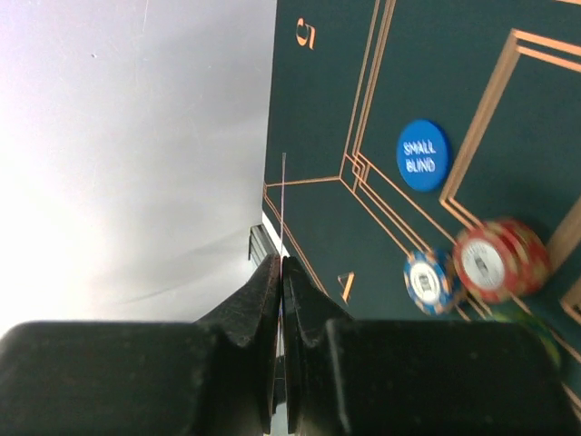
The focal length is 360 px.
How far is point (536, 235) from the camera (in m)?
0.182
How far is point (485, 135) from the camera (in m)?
0.203
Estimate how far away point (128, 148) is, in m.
0.524
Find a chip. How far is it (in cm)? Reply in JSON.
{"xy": [434, 286], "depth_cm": 22.9}
